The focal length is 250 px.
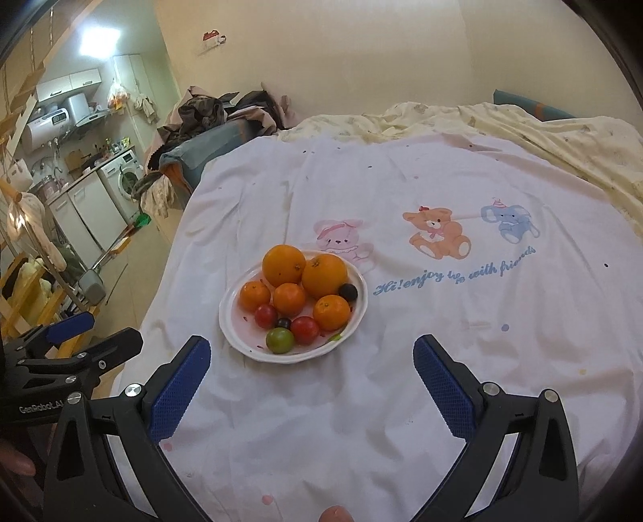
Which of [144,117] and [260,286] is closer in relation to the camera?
[260,286]

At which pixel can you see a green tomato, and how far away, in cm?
(280,340), 27.0 cm

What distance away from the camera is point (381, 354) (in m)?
0.256

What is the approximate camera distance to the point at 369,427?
0.194 metres

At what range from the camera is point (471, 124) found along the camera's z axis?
0.785 m

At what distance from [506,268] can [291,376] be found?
1.074 feet

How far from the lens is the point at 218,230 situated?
0.488 metres

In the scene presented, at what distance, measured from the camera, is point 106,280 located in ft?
5.046

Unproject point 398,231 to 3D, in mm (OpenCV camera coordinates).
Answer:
(142, -59, 391)

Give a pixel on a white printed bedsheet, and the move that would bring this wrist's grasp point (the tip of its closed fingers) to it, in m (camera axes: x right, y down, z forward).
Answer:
(401, 361), offset (0.094, 0.064, 0.109)

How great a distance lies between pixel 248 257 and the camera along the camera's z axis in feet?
1.367

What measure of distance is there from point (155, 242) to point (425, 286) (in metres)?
2.042

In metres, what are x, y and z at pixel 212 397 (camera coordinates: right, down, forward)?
(-0.115, 0.150, 0.240)

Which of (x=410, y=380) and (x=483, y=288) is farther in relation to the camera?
(x=483, y=288)

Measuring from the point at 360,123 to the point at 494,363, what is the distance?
98.1cm

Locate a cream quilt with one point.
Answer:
(542,133)

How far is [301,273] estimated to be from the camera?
1.125ft

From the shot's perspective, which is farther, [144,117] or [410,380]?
[144,117]

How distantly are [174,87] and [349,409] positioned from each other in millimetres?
3948

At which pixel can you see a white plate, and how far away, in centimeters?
[233,321], 31.4 centimeters

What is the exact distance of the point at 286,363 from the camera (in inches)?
9.66
